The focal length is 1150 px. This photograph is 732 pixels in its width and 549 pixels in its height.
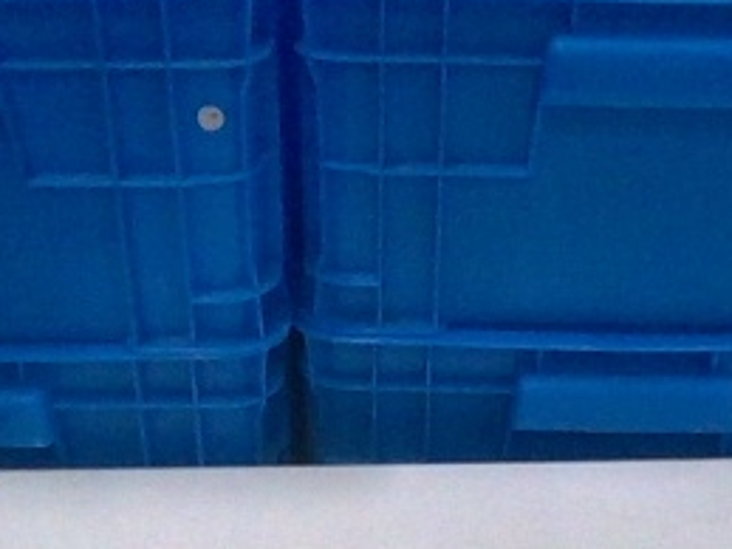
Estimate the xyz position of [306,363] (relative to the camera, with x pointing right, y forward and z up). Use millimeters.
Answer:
(-30, 561, -45)

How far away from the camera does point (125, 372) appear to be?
52.2cm

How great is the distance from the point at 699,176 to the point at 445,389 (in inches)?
6.01

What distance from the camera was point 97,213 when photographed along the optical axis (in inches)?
19.36

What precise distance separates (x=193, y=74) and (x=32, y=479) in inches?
7.90

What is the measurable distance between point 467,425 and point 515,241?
0.098m

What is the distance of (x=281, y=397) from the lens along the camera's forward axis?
56.0 cm

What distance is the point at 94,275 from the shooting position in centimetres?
50.3

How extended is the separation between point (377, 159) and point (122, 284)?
124mm

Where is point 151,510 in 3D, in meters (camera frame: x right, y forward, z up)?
(-0.095, 0.499, -0.105)

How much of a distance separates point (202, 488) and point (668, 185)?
250 millimetres

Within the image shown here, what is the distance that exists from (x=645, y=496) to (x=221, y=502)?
19.1 cm

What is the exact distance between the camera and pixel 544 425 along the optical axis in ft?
1.777

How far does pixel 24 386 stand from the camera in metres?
0.522

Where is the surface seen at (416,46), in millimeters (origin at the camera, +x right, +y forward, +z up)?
(21, 484, 93)

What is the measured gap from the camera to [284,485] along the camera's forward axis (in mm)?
519

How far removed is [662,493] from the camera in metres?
0.509

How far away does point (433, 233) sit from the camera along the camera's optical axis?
522mm
